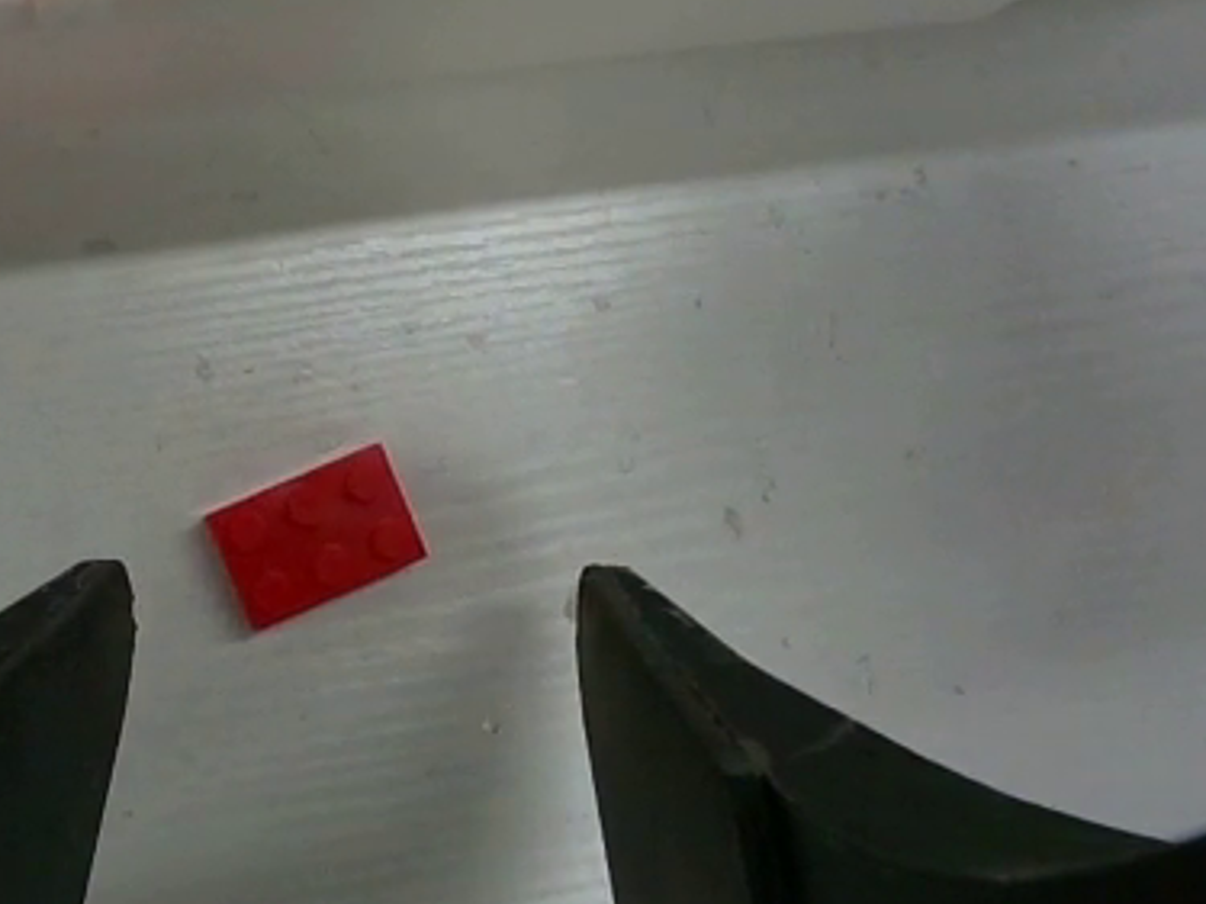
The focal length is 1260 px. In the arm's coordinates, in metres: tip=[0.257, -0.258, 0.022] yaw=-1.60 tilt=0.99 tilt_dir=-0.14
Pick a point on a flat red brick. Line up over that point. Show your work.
Flat red brick: at (316, 535)
Spot straight below the gripper: (363, 592)
Gap right in the image ≈ -0.006 m
Gap up in the image ≈ 0.007 m
Image right, in the arm's axes = (cos(yaw), sin(yaw)) = (cos(-1.60), sin(-1.60)) = (-0.029, -1.000)
Image up, in the arm's axes = (-sin(yaw), cos(yaw)) = (1.000, -0.029)
Move = gap right * image right + gap up * image up = -0.006 * (-0.029, -1.000) + 0.007 * (1.000, -0.029) = (0.007, 0.006) m
New position = tip + move = (0.257, -0.258) + (0.007, 0.006) = (0.264, -0.252) m
Distance to move = sqrt(0.007^2 + 0.006^2) = 0.009 m
Lined up before the move (within 0.02 m)? 0.009 < 0.02, so yes
